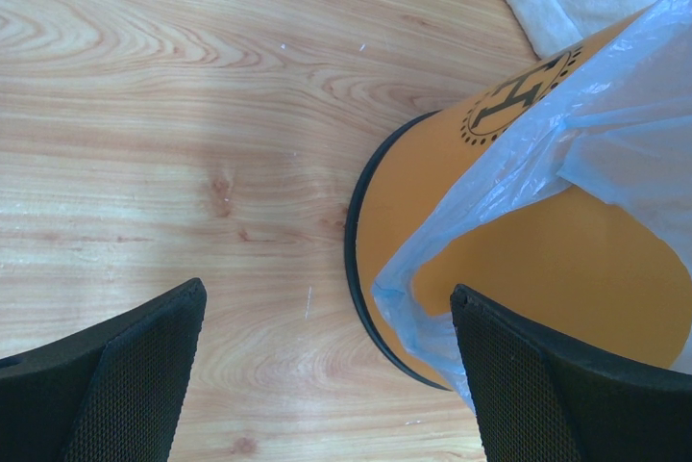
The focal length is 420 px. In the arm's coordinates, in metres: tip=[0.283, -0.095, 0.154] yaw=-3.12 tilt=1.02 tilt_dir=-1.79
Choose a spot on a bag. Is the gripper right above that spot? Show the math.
Bag: at (624, 134)
Where the gripper would land: (253, 281)
Gap right in the picture ~ 0.084 m
Gap up in the picture ~ 0.051 m
Picture right, in the arm's axes = (cos(yaw), sin(yaw)) = (cos(-3.12), sin(-3.12)) = (-1.000, -0.022)
Picture up, in the arm's axes = (-sin(yaw), cos(yaw)) = (0.022, -1.000)
Move = gap right * picture right + gap up * picture up = 0.084 * (-1.000, -0.022) + 0.051 * (0.022, -1.000) = (-0.083, -0.053) m
Target = tip + move = (0.283, -0.095) + (-0.083, -0.053) = (0.200, -0.148) m
Length of the move = sqrt((-0.083)**2 + (-0.053)**2) = 0.098 m
Lined up (within 0.02 m)? 0.098 >= 0.02, so no
